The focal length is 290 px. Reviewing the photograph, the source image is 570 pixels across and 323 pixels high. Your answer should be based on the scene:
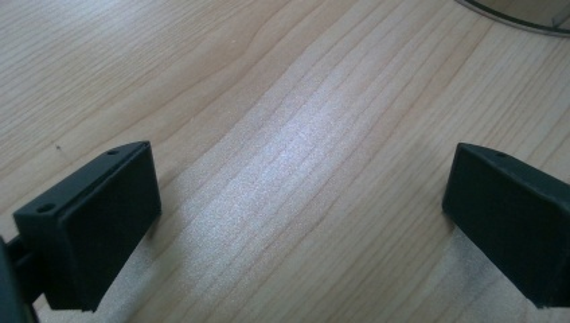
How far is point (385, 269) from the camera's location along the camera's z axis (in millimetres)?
90

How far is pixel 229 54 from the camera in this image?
120mm

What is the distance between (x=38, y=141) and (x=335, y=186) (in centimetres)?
10.7

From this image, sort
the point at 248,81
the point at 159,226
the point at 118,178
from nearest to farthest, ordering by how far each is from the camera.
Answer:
the point at 118,178 → the point at 159,226 → the point at 248,81

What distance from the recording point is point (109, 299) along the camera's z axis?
86 millimetres

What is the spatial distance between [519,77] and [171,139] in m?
0.14

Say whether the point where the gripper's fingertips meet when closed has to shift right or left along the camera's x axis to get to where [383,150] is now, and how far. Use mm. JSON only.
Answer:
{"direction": "right", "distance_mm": 25}

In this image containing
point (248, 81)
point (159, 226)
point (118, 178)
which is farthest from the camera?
point (248, 81)

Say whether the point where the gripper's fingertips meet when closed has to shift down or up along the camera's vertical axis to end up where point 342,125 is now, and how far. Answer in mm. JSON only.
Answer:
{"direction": "up", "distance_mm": 20}

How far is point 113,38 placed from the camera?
0.12m

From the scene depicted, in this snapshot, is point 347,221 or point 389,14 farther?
point 389,14

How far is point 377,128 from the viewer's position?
0.11 m

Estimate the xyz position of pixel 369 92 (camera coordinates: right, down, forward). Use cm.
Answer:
(3.3, -2.7, 11.4)

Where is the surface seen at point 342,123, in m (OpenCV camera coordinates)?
(0.022, -0.014, 0.109)

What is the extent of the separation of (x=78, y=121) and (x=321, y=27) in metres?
0.10

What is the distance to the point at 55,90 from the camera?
0.11 m

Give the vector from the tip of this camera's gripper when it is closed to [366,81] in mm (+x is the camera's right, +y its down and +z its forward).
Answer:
(22, -38, 3)

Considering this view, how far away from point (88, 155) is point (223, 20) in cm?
7.7

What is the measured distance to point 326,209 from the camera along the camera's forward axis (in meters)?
0.10

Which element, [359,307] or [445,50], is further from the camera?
[445,50]

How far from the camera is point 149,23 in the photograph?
0.13 metres

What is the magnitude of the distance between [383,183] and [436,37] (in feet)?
0.24

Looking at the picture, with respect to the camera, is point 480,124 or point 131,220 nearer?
point 131,220

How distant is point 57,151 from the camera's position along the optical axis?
0.338ft

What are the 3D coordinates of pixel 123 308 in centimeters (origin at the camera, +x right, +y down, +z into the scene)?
(-4.7, 4.3, 8.5)

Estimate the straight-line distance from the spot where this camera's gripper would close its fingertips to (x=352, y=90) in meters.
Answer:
0.04

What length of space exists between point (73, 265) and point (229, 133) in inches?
2.48
